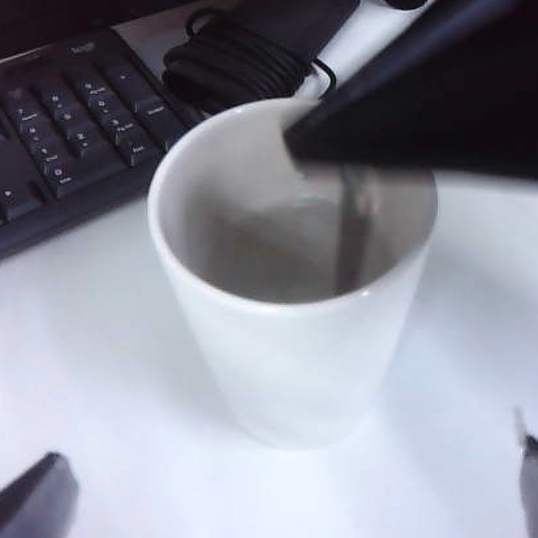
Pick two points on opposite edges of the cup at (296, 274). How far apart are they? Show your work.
Physical size ≈ 8.2 cm
Edges: (148, 217), (405, 316)
Size in pixels = √((405 − 148)² + (316 − 217)²) = 275 px
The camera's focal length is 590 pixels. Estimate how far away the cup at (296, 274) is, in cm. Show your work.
Depth = focal length × physical size / size in pixels = 590 × 8.2 / 275 = 17.6 cm
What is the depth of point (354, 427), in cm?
25.6
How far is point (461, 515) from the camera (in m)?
0.237
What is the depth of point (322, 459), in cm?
24.8
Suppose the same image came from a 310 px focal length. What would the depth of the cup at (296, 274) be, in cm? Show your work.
Depth = focal length × physical size / size in pixels = 310 × 8.2 / 275 = 9.2 cm
